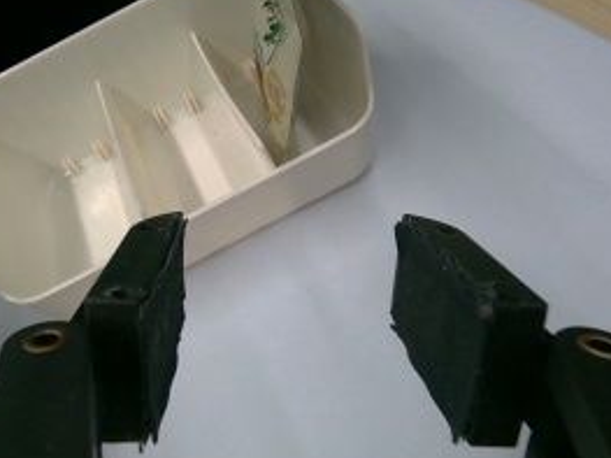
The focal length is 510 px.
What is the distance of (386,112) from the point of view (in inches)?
13.02

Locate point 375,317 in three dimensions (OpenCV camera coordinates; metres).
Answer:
(0.034, 0.044, 0.261)

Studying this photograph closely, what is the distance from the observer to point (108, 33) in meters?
0.30

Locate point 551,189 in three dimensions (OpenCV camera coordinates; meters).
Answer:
(0.126, -0.021, 0.279)

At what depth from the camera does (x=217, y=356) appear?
0.27 meters

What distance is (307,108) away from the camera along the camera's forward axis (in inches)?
13.67

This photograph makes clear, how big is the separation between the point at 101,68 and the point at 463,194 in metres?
0.23

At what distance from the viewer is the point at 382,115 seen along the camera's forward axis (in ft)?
1.09

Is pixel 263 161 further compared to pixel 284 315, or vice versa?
pixel 263 161

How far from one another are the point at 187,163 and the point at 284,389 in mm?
169

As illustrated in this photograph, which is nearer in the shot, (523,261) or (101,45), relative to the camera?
(523,261)

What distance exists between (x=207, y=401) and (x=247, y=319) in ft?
0.15

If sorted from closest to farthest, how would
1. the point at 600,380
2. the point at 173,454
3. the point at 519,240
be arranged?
the point at 600,380, the point at 173,454, the point at 519,240

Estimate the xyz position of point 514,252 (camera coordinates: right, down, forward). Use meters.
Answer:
(0.102, 0.011, 0.264)

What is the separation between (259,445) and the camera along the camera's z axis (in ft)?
0.79

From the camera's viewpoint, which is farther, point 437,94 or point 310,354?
point 437,94

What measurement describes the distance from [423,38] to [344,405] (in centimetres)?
25.5

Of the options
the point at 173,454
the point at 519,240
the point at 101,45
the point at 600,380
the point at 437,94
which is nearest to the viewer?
the point at 600,380

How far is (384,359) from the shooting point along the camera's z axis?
0.818 feet

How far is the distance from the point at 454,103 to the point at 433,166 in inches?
1.98

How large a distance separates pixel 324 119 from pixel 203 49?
96mm

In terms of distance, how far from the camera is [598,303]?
244mm

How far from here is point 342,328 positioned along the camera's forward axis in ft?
0.86
